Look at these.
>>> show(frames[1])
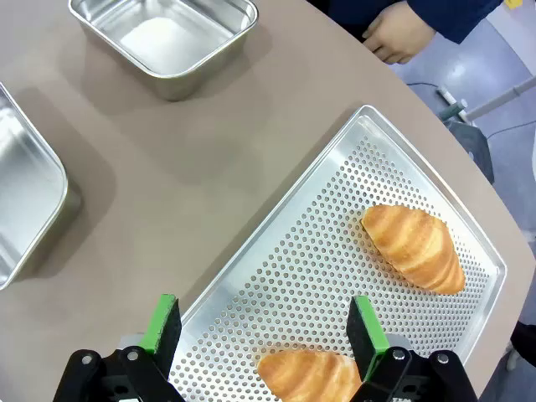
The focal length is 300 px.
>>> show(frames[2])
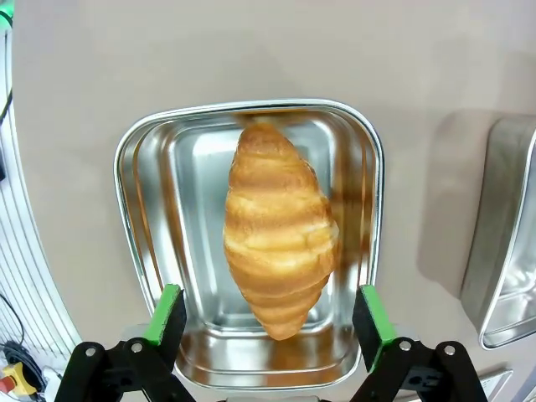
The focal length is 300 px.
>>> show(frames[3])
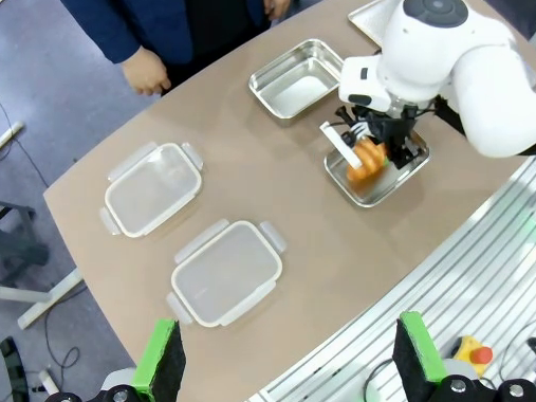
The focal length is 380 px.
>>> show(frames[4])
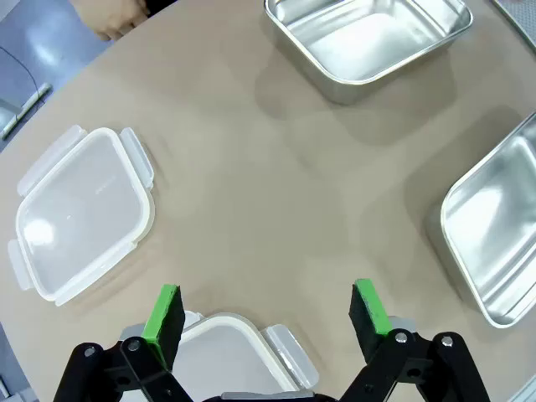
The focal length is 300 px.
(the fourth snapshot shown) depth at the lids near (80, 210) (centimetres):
27.3
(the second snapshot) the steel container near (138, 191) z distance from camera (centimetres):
15.0
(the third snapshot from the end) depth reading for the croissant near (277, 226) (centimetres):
15.6
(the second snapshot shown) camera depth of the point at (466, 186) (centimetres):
19.0
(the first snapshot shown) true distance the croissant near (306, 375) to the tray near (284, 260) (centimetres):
10.3
